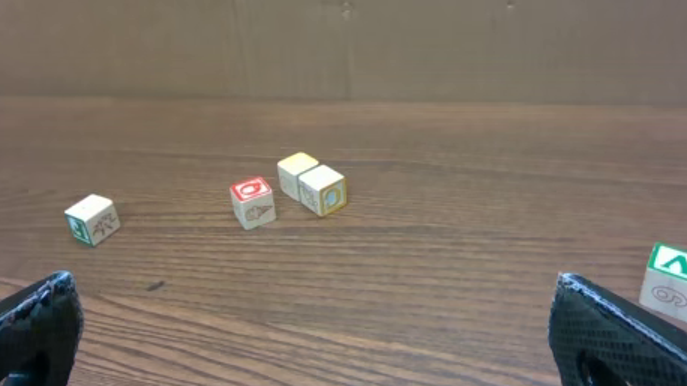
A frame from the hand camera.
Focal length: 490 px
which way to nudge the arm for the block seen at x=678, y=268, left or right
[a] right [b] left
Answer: [a]
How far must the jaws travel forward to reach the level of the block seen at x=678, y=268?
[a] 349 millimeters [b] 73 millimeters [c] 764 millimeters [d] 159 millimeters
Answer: [d]
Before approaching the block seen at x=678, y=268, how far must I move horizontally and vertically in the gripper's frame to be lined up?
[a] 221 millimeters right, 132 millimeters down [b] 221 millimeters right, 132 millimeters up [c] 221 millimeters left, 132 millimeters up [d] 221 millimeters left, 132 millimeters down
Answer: [a]
